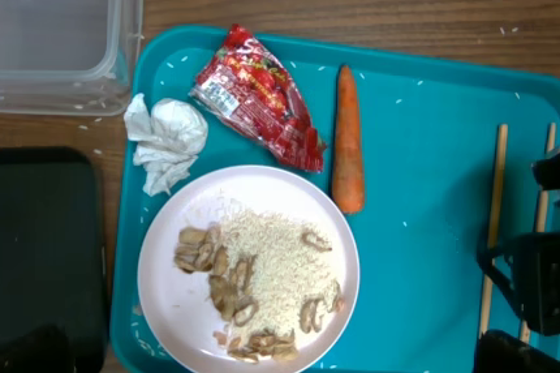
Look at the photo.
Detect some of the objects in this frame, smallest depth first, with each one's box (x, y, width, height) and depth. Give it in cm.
crumpled white tissue: [124, 94, 84, 102], 33.2 cm
red plastic packet: [190, 25, 136, 147], 35.1 cm
orange carrot: [332, 65, 34, 149], 35.7 cm
brown food slice: [194, 243, 20, 28], 36.0 cm
brown food slice: [214, 246, 15, 30], 36.1 cm
brown food slice: [178, 227, 29, 18], 36.2 cm
brown food slice: [208, 275, 29, 46], 36.3 cm
brown food slice: [233, 297, 26, 30], 36.4 cm
brown food slice: [228, 350, 31, 14], 36.6 cm
brown food slice: [271, 344, 27, 17], 36.7 cm
white rice: [221, 210, 122, 134], 36.7 cm
brown food slice: [300, 299, 16, 35], 36.9 cm
brown food slice: [301, 230, 31, 22], 36.9 cm

